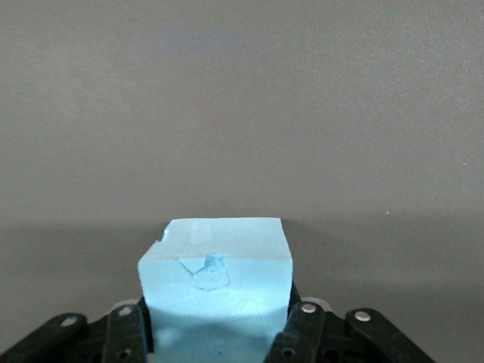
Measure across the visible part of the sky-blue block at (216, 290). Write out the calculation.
Real size ≈ 5.9 cm
Edge pixels: (143, 290), (290, 290)
Apparent size = 290 - 143 = 147 px
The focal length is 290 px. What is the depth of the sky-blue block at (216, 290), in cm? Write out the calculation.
Depth = focal length × real size / apparent size = 290 × 5.9 / 147 = 11.6 cm
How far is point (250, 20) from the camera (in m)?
0.175
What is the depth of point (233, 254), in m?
0.120
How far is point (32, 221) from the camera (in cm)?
19.5
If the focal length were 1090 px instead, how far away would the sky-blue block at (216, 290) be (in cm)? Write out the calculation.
Depth = focal length × real size / apparent size = 1090 × 5.9 / 147 = 43.7 cm
